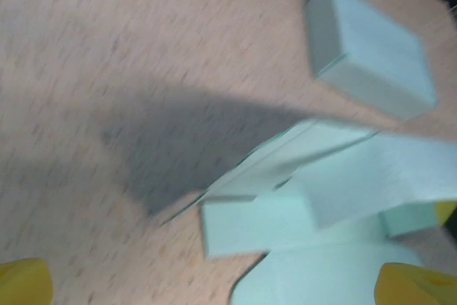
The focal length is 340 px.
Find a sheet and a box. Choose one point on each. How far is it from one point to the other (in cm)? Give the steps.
Sheet: pixel (321, 295), depth ≈ 25.1 cm
Box: pixel (371, 61), depth ≈ 33.6 cm
Difference in the image plane ≈ 21.0 cm
Depth difference = 33.6 - 25.1 = 8.5 cm
Total distance = sqrt(difference in the image plane^2 + depth difference^2) = sqrt(21.0^2 + 8.5^2) = 22.7 cm
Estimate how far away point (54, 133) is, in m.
0.198
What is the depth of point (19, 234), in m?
0.171
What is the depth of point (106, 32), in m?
0.242
